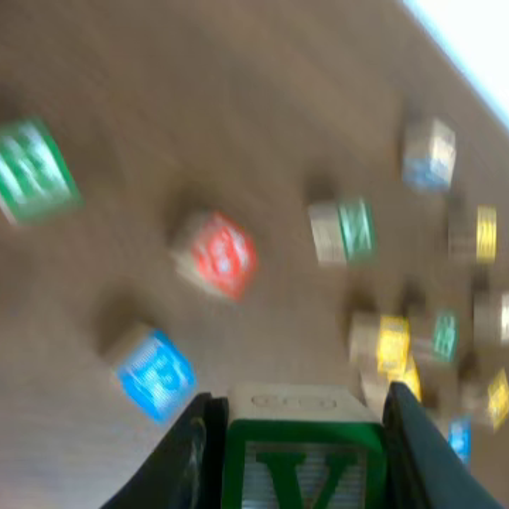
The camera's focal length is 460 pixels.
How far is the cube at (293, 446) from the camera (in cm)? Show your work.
Actual span ≈ 2.6 cm
Edges: (225, 446), (383, 446)
Span in pixels = 383 - 225 = 158 px
Depth = focal length · actual span / span in pixels = 460 · 2.6 / 158 = 7.6 cm
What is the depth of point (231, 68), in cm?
29.6
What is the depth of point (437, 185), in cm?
42.1
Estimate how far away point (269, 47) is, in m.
0.313
